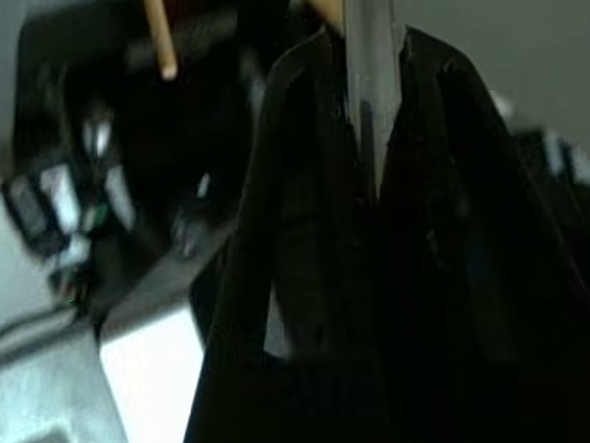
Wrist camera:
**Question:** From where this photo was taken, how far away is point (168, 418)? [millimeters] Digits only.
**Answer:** 508

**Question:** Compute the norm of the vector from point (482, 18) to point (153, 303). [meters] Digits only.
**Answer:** 0.247

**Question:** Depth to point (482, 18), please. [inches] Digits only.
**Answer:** 13.1

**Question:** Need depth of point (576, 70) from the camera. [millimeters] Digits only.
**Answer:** 297

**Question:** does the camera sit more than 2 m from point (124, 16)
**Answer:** no

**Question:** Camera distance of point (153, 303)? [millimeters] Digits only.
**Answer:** 502

